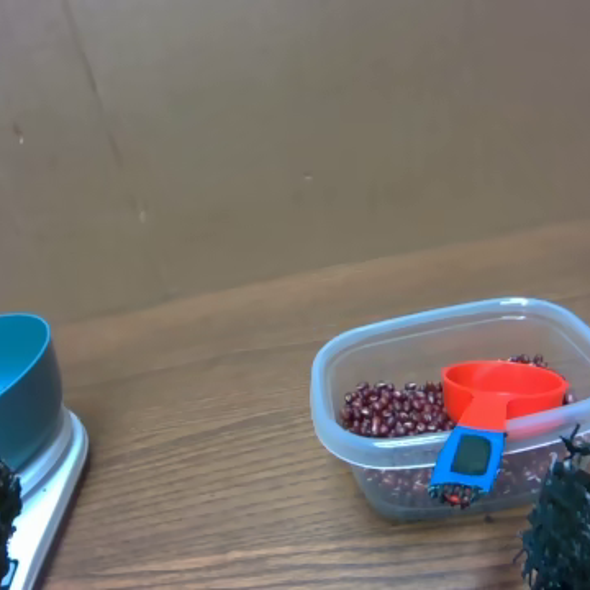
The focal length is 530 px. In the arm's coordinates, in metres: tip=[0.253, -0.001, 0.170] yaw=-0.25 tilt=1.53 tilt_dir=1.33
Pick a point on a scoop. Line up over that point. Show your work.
Scoop: pixel (467, 466)
Where the gripper would land: below the picture
Error right in the picture ≈ 0.052 m
Error up in the picture ≈ 0.087 m
Picture right, in the arm's axes = (cos(yaw), sin(yaw)) = (cos(-0.25), sin(-0.25)) = (0.969, -0.247)
Picture up, in the arm's axes = (-sin(yaw), cos(yaw)) = (0.247, 0.969)
Move = error right * picture right + error up * picture up = 0.052 * (0.969, -0.247) + 0.087 * (0.247, 0.969) = (0.072, 0.071) m
Goal = tip + move = (0.253, -0.001) + (0.072, 0.071) = (0.325, 0.070) m
Length of the move = sqrt(0.072^2 + 0.071^2) = 0.101 m
Already lined up (within 0.02 m)? 0.101 >= 0.02, so no
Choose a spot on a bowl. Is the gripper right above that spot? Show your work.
Bowl: pixel (397, 349)
Where the gripper would land: below the picture
Error right in the picture ≈ 0.045 m
Error up in the picture ≈ 0.225 m
Picture right, in the arm's axes = (cos(yaw), sin(yaw)) = (cos(-0.25), sin(-0.25)) = (0.969, -0.247)
Picture up, in the arm's axes = (-sin(yaw), cos(yaw)) = (0.247, 0.969)
Move = error right * picture right + error up * picture up = 0.045 * (0.969, -0.247) + 0.225 * (0.247, 0.969) = (0.099, 0.207) m
Goal = tip + move = (0.253, -0.001) + (0.099, 0.207) = (0.352, 0.206) m
Length of the move = sqrt(0.099^2 + 0.207^2) = 0.229 m
Lined up (within 0.02 m)? 0.229 >= 0.02, so no
